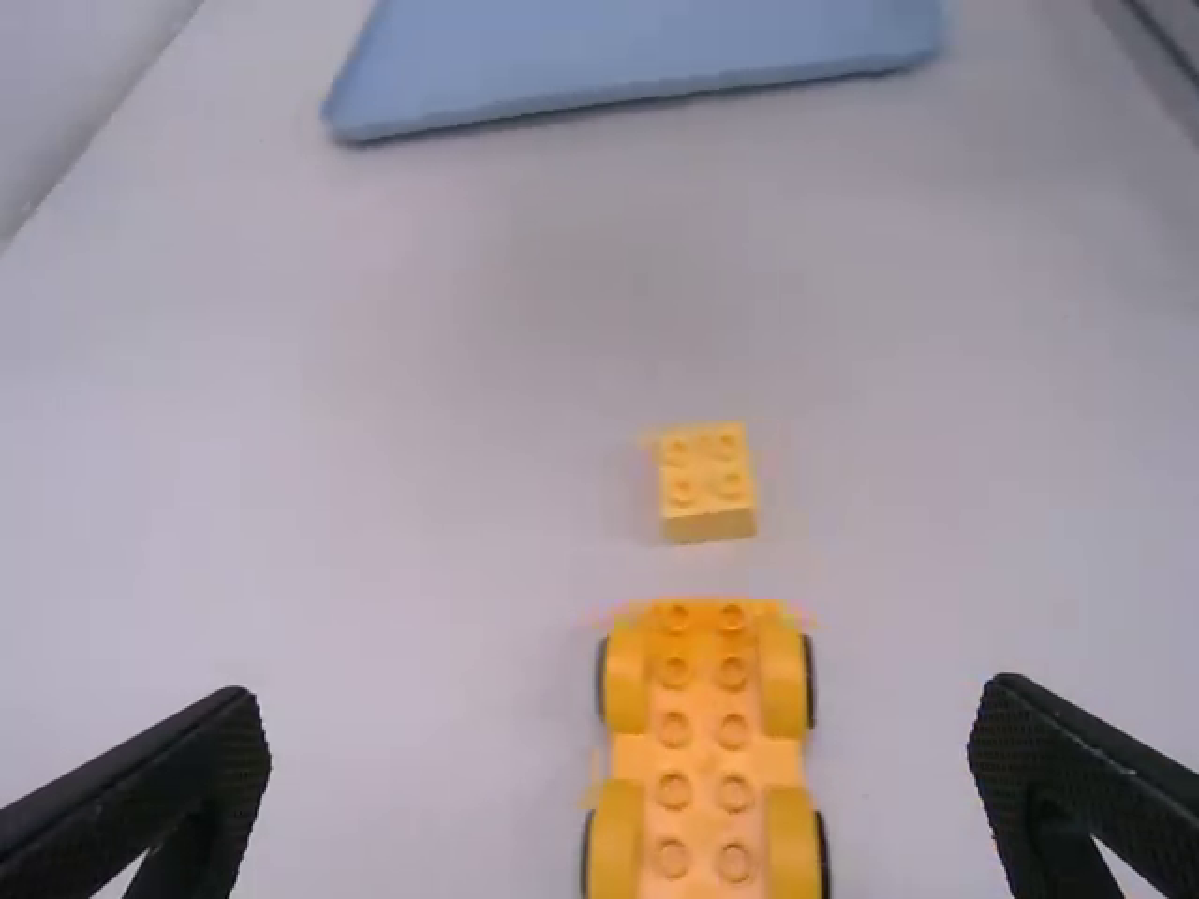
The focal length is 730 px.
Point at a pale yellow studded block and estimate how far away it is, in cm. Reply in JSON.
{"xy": [705, 476], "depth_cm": 25.4}
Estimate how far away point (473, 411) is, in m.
0.312
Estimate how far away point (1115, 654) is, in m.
0.214
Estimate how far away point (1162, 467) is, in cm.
24.7
